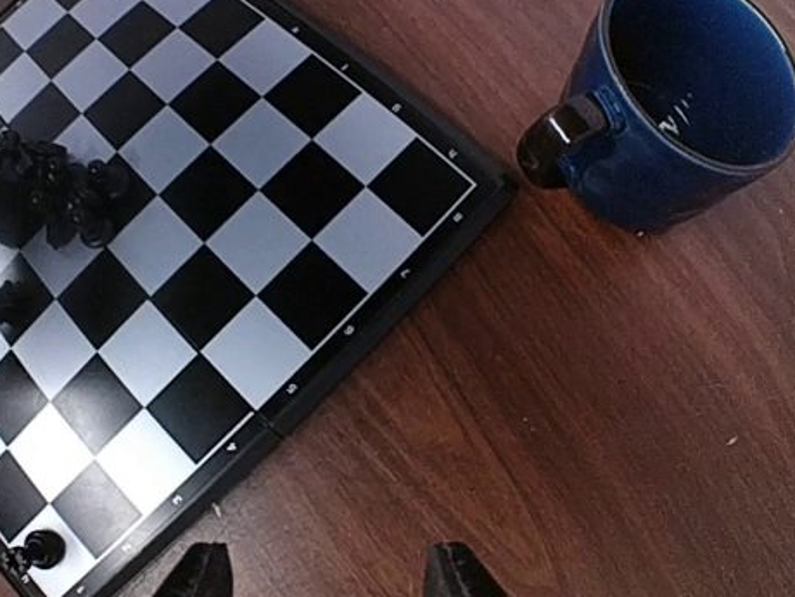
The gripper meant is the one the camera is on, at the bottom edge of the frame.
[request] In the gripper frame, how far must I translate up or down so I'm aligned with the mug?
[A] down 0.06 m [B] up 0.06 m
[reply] B
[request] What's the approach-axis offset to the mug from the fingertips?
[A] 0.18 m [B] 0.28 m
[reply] A
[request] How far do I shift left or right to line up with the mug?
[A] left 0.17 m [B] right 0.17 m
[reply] B
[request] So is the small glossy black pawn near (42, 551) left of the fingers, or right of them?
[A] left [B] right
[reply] A
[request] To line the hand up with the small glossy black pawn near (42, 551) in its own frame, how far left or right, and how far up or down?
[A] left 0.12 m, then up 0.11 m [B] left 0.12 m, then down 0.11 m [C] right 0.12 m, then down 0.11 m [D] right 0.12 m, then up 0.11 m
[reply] B
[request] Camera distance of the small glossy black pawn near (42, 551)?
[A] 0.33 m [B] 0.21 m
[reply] B
